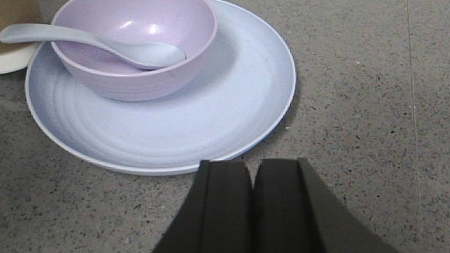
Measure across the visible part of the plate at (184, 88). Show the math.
True size ≈ 20.5 cm
Edges: (42, 129), (292, 58)
Apparent size = sqrt((292 - 42)^2 + (129 - 58)^2) = 260 px
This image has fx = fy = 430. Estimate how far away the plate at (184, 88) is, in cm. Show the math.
Depth = focal length * true size / apparent size = 430 * 20.5 / 260 = 33.9 cm
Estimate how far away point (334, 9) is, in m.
0.50
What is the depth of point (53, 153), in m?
0.32
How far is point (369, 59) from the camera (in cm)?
43.5
